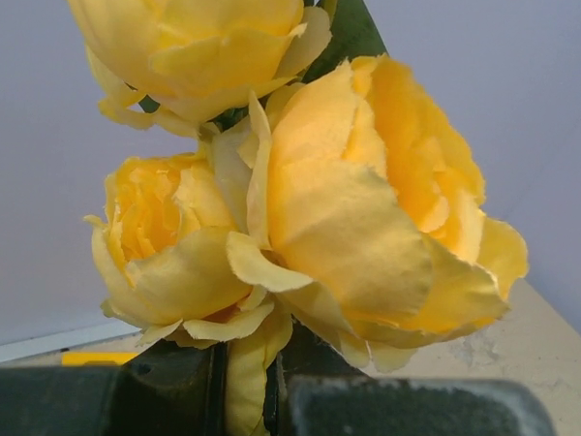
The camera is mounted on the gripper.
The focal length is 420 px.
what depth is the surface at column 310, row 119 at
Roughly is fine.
8 centimetres, roughly.
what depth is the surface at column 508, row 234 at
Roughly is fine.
8 centimetres, roughly.
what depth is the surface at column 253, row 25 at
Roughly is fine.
8 centimetres, roughly.
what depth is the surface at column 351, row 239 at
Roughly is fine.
7 centimetres, roughly.
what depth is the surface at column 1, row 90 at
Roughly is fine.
30 centimetres, roughly.
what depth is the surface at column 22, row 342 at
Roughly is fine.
45 centimetres, roughly.
